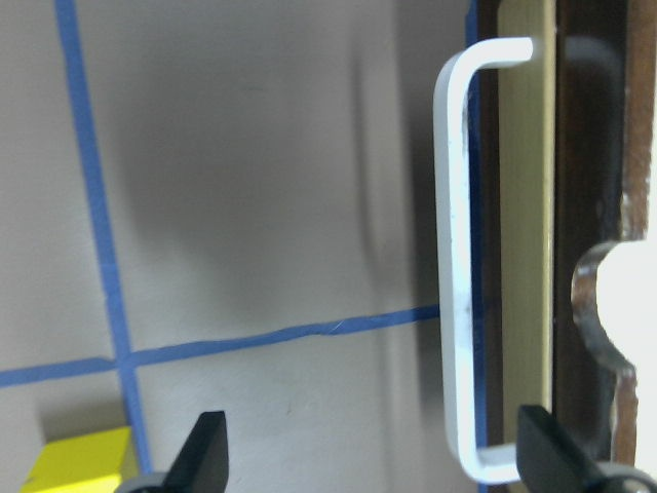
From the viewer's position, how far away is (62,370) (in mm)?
281

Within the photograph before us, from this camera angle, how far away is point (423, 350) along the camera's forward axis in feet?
1.118

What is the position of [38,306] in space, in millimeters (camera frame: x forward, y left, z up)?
(275, 171, -35)

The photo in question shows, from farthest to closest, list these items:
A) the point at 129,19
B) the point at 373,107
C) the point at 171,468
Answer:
1. the point at 373,107
2. the point at 129,19
3. the point at 171,468

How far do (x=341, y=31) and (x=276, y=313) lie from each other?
0.595 ft

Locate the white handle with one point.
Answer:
(457, 267)

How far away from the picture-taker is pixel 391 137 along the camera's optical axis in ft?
1.013

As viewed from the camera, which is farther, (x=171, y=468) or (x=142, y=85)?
(x=142, y=85)

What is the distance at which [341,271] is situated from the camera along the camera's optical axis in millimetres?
315

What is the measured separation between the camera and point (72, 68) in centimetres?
25.6

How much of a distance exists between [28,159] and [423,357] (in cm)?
27.8

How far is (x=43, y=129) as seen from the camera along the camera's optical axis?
259 mm

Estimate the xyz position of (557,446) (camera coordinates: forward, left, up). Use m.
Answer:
(0.120, -0.057, -0.051)

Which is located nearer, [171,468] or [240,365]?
[171,468]

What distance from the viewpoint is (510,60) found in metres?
0.207

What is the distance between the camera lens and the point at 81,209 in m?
0.273

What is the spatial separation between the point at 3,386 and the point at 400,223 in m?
0.260
